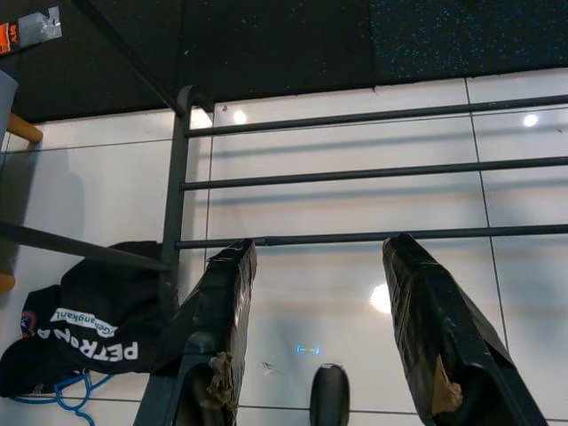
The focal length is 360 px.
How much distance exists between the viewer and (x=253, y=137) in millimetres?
737

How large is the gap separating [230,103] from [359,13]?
12.94 inches

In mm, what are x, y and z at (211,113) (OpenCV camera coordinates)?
(-158, -214, 766)

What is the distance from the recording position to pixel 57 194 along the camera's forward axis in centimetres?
79.3

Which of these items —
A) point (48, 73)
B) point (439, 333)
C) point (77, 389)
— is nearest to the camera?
point (439, 333)

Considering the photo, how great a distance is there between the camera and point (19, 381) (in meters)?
0.674

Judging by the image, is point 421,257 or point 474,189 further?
point 474,189

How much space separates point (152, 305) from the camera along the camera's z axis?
64.0cm

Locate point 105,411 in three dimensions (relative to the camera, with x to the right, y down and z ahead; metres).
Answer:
(-0.327, 0.358, 0.649)

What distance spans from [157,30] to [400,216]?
0.688 m

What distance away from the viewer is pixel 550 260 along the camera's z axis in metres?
0.584

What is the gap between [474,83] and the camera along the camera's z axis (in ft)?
2.212

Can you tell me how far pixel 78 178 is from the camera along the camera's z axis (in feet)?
2.602

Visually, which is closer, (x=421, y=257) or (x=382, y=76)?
(x=421, y=257)

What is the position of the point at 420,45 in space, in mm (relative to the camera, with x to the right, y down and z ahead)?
(266, -331, 702)

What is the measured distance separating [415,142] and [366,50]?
0.220 meters

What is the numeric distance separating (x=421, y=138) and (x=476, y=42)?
0.217 meters

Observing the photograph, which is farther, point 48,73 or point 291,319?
point 48,73

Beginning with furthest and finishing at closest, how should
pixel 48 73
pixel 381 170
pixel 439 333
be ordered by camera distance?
pixel 48 73, pixel 381 170, pixel 439 333

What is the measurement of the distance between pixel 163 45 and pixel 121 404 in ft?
2.452

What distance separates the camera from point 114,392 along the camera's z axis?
653 mm

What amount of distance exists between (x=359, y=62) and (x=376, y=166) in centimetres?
22.3

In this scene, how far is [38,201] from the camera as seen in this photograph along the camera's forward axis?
2.617 ft
